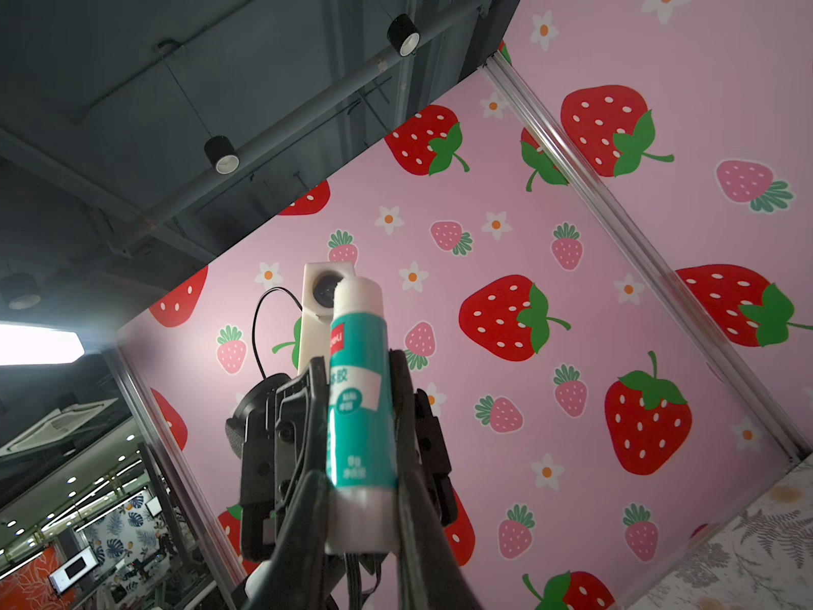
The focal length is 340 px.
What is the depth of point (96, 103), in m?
2.14
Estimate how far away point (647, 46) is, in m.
0.51
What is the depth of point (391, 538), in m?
0.08
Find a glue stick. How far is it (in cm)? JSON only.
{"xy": [361, 458], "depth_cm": 8.6}
